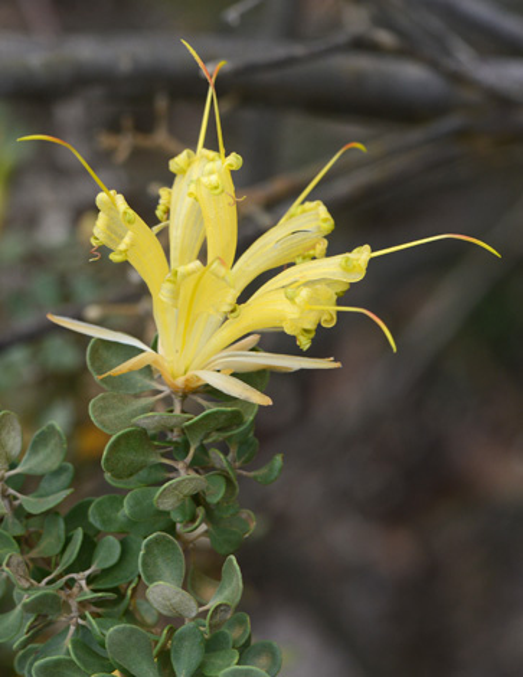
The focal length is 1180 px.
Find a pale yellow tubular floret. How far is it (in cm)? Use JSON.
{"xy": [137, 257], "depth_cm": 19.9}
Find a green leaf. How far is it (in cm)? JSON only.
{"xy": [118, 411], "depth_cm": 19.5}
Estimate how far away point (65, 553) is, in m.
0.20
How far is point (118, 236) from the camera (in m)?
0.20
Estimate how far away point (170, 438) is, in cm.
19.5
